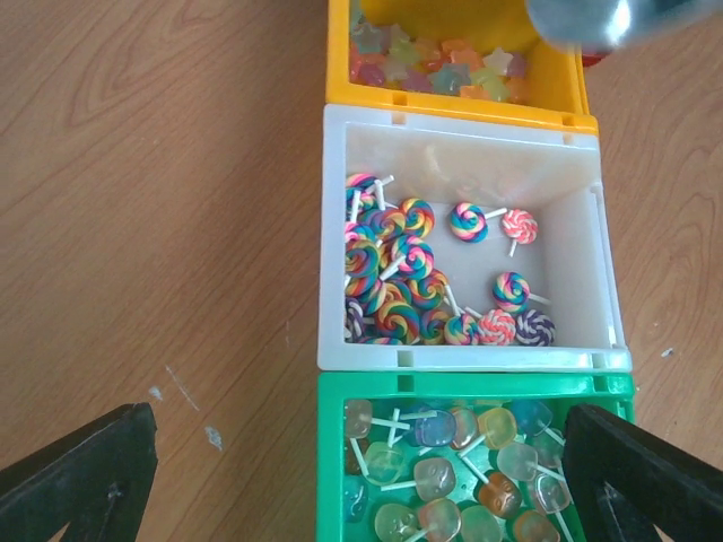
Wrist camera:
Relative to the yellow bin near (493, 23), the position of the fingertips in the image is lower.
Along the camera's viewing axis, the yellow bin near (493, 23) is 30 centimeters out.
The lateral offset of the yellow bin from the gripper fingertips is 9 centimeters to the right.
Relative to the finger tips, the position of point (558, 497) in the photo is lower.
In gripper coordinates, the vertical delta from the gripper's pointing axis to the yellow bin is 10 centimeters up.
